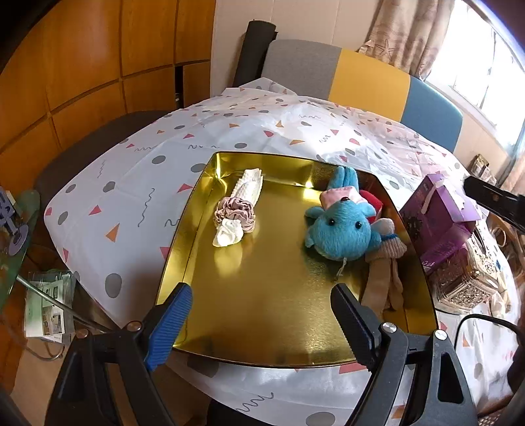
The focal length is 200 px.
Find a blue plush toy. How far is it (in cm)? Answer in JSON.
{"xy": [341, 229], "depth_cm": 20.8}
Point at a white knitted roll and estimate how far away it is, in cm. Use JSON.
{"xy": [244, 193], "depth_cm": 24.0}
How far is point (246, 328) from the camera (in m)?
0.183
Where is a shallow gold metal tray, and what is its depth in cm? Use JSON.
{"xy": [262, 321], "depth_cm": 18.9}
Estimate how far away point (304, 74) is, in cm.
78.2
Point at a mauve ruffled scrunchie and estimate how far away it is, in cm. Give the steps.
Position in the image: (235, 215)
Endpoints: (216, 210), (254, 217)
Apparent size = sqrt((254 - 216)^2 + (217 - 210)^2) = 39 px
Real size: about 4.7 cm
Depth = focal length * real size / apparent size = 200 * 4.7 / 39 = 24.1 cm
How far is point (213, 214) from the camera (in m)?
0.278
